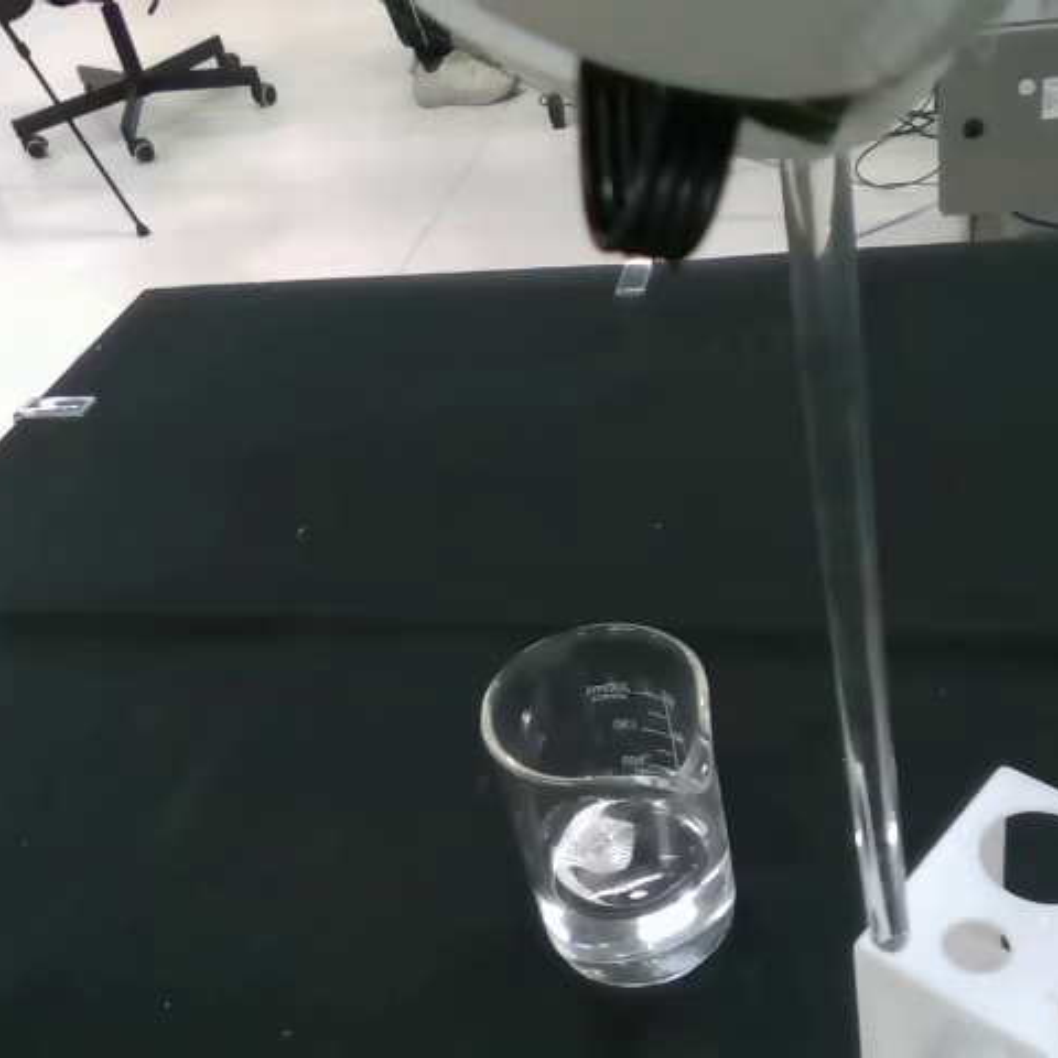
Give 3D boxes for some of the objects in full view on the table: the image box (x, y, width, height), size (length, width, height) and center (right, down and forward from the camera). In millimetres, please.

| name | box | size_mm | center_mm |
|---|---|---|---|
| glass beaker | [481, 624, 253, 363] | [70, 65, 100] | [27, 89, 419] |

